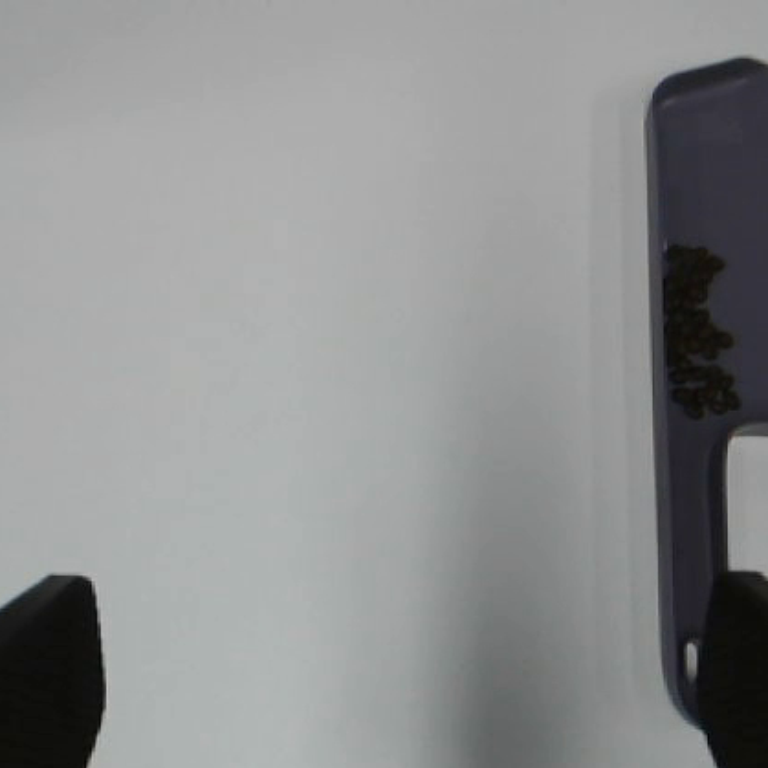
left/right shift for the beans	right: 6.3 in
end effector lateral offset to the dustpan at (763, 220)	right: 7.9 in
